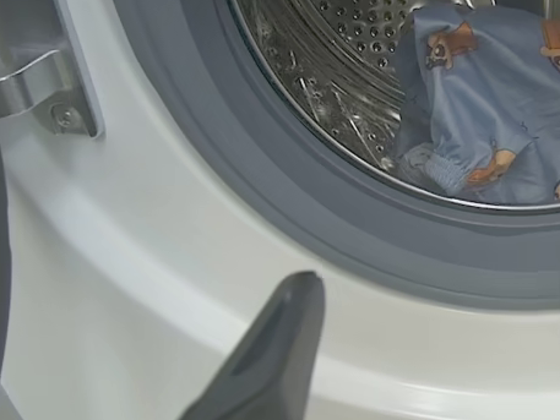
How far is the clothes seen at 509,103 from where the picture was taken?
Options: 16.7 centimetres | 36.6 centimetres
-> 36.6 centimetres
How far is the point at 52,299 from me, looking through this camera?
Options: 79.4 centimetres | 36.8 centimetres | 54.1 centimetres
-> 36.8 centimetres
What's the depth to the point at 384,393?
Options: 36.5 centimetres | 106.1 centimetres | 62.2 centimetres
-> 36.5 centimetres
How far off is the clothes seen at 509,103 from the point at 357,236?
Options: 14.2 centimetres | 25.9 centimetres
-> 14.2 centimetres
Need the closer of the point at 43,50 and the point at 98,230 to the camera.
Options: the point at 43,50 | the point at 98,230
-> the point at 43,50
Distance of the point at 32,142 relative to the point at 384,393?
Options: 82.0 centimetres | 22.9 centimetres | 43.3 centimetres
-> 22.9 centimetres
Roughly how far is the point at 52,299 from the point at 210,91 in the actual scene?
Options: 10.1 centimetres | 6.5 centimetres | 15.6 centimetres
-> 15.6 centimetres
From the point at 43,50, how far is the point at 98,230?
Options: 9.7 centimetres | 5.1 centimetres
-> 9.7 centimetres
